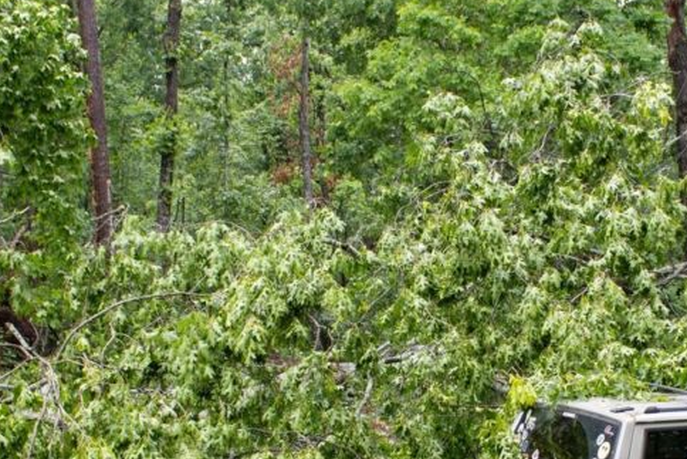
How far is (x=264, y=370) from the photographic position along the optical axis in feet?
28.5

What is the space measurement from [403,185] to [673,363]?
17.1 ft

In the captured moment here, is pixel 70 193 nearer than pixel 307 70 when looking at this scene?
Yes

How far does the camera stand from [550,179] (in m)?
9.50

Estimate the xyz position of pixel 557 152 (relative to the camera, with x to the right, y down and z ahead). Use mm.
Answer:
(2158, -782, 10156)

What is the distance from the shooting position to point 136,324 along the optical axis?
32.5ft

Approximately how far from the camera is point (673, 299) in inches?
413

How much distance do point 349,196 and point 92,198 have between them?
15.5ft

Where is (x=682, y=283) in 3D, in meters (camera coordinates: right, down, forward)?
(3.94, 0.61, 11.40)

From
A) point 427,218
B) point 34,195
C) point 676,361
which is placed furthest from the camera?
point 34,195

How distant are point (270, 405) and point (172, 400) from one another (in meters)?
0.81

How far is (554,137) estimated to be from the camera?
394 inches

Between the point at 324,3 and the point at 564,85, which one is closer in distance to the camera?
the point at 564,85

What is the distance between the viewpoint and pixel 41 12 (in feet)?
45.6

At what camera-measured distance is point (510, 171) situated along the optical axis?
10.7m

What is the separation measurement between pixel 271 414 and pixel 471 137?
12.5 ft

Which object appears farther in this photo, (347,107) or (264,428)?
(347,107)

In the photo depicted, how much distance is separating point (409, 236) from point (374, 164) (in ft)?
36.4

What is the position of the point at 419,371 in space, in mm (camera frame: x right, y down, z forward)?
(649, 1219, 8630)

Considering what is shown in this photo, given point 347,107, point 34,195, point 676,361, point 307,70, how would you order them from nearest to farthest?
point 676,361 → point 34,195 → point 347,107 → point 307,70

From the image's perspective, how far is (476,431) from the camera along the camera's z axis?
8486mm

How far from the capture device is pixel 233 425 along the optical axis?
28.0 ft

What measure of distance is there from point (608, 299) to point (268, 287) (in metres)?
2.82
